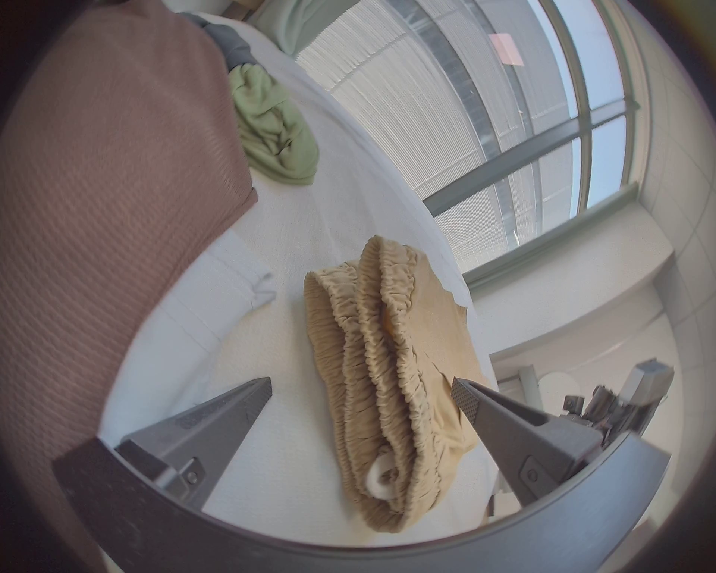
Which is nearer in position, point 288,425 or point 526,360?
point 288,425

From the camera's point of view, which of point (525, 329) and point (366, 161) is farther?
point (525, 329)

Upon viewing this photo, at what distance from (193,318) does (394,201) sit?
1.455ft

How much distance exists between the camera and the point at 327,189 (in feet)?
0.630

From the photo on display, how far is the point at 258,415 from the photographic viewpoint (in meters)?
0.069

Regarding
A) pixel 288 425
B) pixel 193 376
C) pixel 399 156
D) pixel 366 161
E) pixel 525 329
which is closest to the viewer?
pixel 193 376

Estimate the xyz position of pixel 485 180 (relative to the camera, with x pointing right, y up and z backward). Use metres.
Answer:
(0.899, 0.750, -1.104)

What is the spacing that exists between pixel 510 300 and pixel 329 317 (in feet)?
7.258

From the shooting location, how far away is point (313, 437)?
0.081 m

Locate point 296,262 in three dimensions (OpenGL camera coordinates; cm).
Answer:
(-4.0, 1.6, -12.2)

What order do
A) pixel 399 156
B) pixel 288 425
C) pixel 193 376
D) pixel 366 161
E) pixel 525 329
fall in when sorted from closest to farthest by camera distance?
pixel 193 376 → pixel 288 425 → pixel 366 161 → pixel 399 156 → pixel 525 329

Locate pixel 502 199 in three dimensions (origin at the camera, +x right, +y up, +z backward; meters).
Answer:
(1.194, 0.721, -1.274)

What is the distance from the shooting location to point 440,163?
3.781 feet

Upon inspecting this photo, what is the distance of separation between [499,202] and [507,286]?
35.29 inches

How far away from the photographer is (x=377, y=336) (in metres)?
0.086

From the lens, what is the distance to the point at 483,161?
1102mm

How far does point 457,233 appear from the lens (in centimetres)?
157.6

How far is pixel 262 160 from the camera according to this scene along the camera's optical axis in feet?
0.396

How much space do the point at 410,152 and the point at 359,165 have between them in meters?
1.061

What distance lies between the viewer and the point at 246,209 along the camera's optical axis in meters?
0.096

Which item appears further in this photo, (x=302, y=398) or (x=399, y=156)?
(x=399, y=156)

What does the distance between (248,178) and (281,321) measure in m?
0.090

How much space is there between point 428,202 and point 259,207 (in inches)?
60.63
